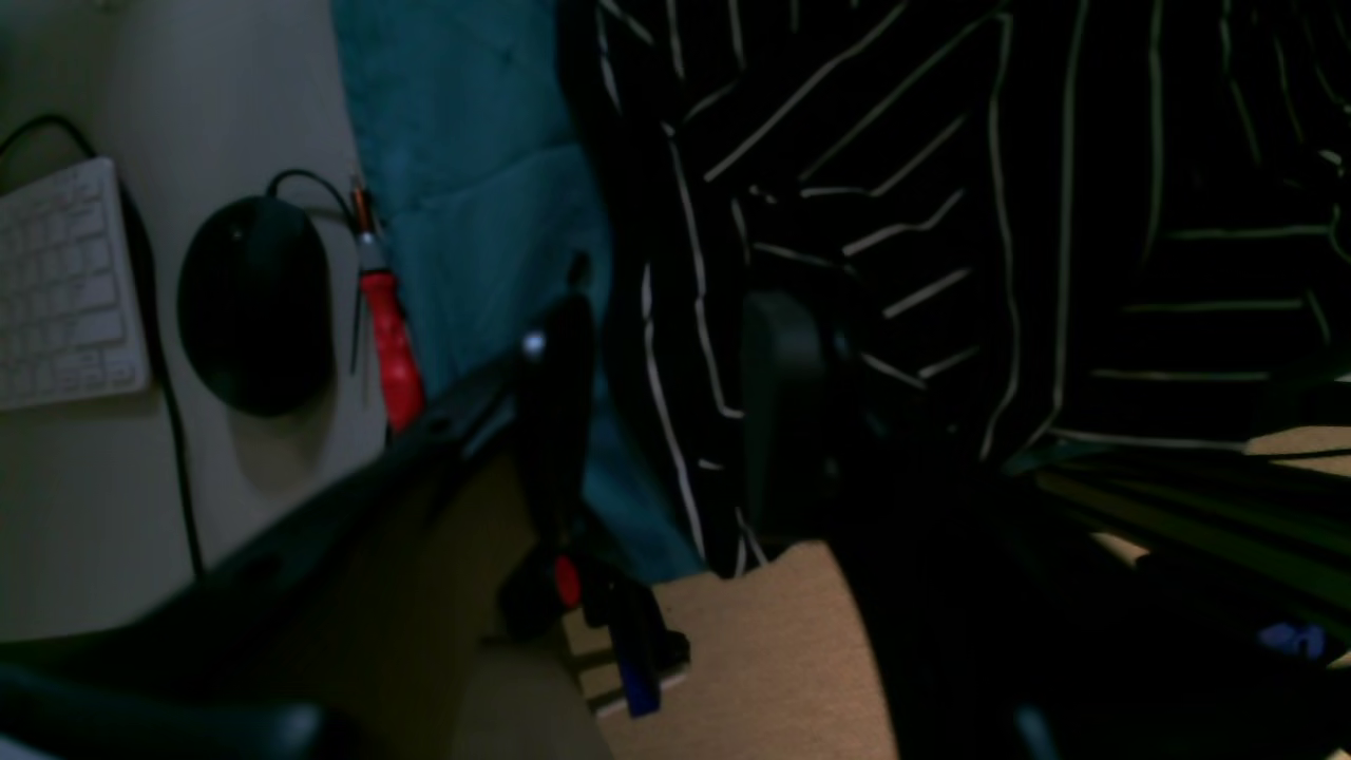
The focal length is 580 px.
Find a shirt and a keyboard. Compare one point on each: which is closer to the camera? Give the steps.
Shirt: pixel (949, 211), depth: about 22.5 cm
Keyboard: pixel (59, 285), depth: about 30.3 cm
Depths: 22.5 < 30.3
Closer: shirt
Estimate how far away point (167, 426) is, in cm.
30.8
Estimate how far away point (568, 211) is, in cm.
27.1
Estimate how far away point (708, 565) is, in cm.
25.5
